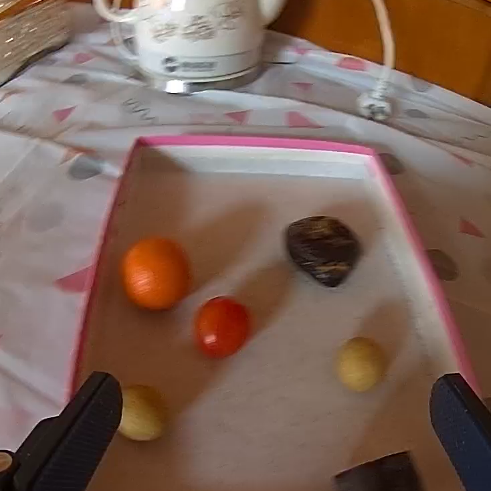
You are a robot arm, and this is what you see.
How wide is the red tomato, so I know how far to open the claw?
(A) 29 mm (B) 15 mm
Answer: A
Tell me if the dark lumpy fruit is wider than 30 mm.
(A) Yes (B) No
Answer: A
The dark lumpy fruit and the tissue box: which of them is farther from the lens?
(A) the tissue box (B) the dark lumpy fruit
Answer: A
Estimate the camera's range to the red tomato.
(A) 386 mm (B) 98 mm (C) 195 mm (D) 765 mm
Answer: C
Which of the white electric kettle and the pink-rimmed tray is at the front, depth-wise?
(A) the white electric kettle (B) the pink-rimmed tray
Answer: B
